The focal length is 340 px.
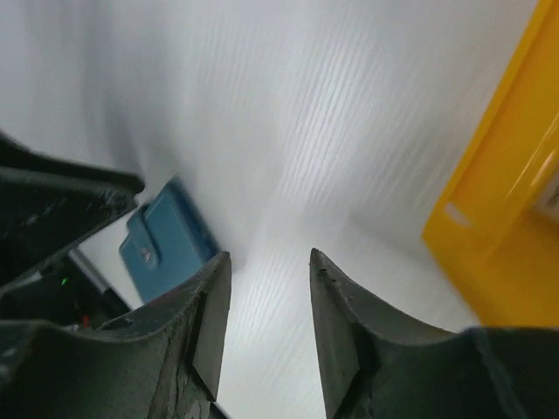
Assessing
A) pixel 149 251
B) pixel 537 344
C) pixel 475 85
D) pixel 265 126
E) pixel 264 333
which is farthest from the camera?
pixel 149 251

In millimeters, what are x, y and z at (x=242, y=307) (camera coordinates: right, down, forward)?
(-25, 65, 233)

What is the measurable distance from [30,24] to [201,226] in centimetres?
27.3

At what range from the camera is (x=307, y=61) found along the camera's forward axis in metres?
0.159

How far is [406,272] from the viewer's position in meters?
0.156

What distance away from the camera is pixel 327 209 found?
0.567 ft

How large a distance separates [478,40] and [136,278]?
0.272 meters

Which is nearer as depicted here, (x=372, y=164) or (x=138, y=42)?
(x=372, y=164)

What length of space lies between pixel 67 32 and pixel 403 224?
12.15 inches

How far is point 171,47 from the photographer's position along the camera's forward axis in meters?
0.212

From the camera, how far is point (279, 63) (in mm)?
168

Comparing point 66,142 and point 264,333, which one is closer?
point 264,333

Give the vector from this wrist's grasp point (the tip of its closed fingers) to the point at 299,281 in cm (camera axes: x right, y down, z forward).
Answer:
(1.5, 1.9, 4.7)

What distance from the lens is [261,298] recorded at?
0.718 ft

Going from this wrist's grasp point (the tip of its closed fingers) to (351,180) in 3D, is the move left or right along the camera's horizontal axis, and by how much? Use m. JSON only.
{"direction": "right", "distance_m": 0.038}

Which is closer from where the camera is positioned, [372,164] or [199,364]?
[199,364]

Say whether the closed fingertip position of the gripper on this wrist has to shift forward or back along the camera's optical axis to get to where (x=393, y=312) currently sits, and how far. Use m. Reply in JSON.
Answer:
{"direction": "back", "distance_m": 0.064}

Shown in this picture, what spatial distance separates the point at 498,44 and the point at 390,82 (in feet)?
0.124

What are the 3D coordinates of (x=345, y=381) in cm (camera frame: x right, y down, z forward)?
(1.5, 3.8, 7.6)

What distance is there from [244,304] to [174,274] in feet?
0.183

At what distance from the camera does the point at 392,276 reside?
0.160 meters

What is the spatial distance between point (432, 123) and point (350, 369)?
10.3 centimetres

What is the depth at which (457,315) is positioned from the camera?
14.7cm

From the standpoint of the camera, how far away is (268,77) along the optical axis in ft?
0.572

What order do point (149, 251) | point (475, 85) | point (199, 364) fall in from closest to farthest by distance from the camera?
1. point (199, 364)
2. point (475, 85)
3. point (149, 251)

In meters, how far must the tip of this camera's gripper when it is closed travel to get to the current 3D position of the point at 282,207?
0.047

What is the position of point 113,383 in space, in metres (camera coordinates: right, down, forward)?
(-0.022, 0.023, 0.046)
